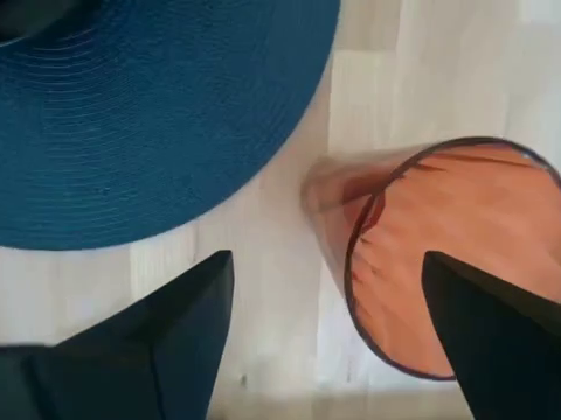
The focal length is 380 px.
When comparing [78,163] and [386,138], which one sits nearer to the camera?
[78,163]

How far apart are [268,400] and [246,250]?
129 millimetres

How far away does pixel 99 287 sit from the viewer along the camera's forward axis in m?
0.28

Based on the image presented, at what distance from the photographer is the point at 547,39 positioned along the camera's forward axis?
1.026 feet

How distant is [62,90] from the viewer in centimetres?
25.0

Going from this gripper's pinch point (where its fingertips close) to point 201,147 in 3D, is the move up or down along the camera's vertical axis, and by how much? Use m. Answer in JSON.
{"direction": "up", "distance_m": 0.062}

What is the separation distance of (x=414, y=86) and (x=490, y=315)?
0.864 ft

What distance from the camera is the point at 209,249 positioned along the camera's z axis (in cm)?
28.8

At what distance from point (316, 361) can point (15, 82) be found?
0.982 feet

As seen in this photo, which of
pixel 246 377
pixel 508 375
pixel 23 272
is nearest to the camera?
pixel 508 375

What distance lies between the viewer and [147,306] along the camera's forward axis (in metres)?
0.07

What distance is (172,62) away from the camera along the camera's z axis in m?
0.26

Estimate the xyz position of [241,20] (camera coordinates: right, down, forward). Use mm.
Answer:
(-28, -134, 265)

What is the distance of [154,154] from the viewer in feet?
0.87

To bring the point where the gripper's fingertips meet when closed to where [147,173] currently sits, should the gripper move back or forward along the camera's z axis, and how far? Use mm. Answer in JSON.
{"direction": "forward", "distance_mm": 158}

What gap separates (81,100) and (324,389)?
0.954 feet

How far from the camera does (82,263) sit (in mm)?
273

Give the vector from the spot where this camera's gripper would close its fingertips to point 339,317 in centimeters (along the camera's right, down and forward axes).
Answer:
(3.7, 7.2, 20.5)

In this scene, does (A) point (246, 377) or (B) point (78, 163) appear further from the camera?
(A) point (246, 377)

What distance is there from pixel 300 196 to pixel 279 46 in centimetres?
11.2

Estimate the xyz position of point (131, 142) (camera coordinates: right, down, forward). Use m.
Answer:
(-0.103, -0.047, 0.262)

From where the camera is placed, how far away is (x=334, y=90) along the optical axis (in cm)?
28.9

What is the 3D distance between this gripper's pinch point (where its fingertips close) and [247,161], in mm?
182

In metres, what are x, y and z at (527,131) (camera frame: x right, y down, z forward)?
(0.215, -0.069, 0.321)

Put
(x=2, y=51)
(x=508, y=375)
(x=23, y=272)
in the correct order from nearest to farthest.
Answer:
(x=508, y=375), (x=2, y=51), (x=23, y=272)

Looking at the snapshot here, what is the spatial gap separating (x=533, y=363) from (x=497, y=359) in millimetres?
10

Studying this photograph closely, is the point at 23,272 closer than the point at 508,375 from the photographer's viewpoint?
No
